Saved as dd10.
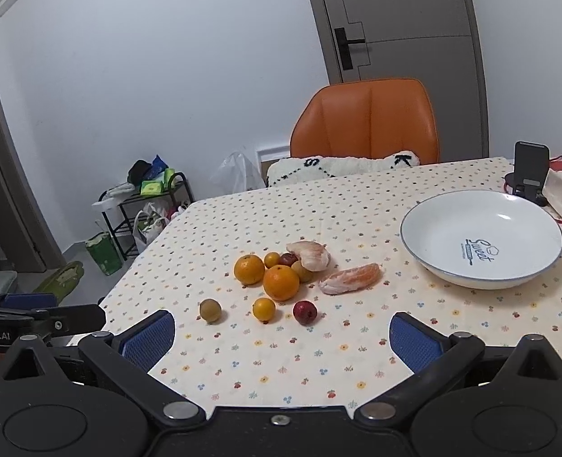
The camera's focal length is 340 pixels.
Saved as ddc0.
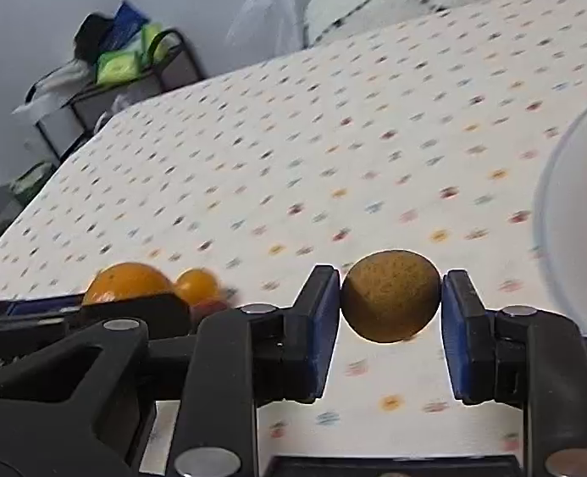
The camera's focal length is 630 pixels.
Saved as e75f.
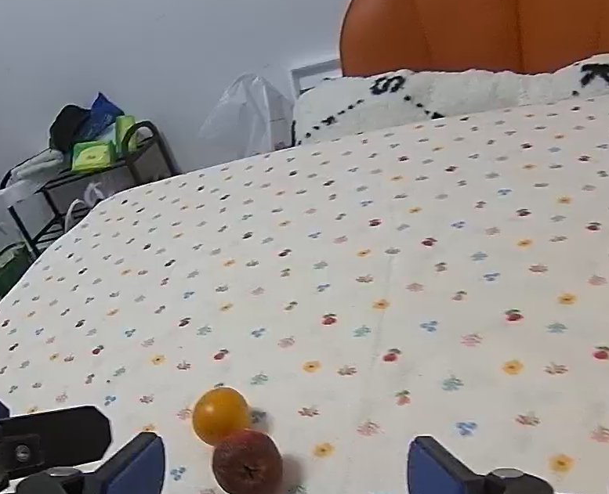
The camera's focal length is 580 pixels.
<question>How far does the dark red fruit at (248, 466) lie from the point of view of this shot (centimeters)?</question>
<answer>19.3 centimetres</answer>
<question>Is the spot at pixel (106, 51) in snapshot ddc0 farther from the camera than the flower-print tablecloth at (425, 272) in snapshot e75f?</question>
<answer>yes</answer>
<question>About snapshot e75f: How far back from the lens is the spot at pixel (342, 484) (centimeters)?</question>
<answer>19.5 centimetres</answer>
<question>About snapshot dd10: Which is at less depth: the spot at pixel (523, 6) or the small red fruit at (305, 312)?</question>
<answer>the small red fruit at (305, 312)</answer>
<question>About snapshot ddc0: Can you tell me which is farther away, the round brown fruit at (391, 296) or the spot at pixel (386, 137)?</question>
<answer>the spot at pixel (386, 137)</answer>
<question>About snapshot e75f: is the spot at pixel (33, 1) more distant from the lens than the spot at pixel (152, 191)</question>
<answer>yes</answer>
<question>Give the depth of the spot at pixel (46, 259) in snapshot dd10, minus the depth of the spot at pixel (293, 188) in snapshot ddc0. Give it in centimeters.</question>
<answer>207.5 centimetres</answer>
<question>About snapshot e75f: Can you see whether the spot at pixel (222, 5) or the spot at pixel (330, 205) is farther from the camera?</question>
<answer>the spot at pixel (222, 5)</answer>
